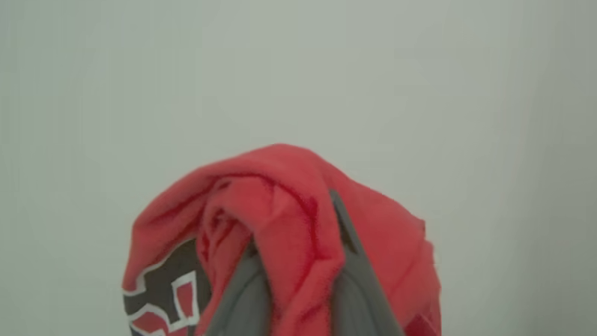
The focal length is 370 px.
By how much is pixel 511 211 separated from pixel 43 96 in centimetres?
75.2

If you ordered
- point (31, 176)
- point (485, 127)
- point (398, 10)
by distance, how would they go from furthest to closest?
point (485, 127), point (398, 10), point (31, 176)

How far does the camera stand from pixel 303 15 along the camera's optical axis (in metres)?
0.482

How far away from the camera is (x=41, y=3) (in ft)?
1.245

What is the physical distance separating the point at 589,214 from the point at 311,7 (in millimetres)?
741

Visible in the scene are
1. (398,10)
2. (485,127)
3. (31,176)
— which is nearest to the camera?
(31,176)

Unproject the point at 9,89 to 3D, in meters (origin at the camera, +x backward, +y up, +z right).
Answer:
(-0.377, 0.083, -0.304)

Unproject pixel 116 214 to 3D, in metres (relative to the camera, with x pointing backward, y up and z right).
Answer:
(-0.429, -0.056, -0.217)

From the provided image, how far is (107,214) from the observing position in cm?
42.5

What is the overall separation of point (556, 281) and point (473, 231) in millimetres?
293

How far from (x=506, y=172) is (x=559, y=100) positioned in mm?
178

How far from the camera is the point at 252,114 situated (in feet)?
1.559

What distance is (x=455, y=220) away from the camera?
626 millimetres

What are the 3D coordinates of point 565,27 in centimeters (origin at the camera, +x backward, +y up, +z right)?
(-66.1, 25.8, 48.9)

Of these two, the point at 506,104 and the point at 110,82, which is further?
the point at 506,104

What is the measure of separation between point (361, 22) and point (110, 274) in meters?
0.465

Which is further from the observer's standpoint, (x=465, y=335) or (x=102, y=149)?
(x=465, y=335)

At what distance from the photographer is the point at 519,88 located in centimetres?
63.9

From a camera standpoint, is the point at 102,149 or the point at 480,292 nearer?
the point at 102,149

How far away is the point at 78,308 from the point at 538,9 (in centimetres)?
84.1

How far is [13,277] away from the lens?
0.395 m

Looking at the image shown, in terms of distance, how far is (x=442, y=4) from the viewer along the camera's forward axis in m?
0.557

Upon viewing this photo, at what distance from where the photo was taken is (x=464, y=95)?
59.7cm
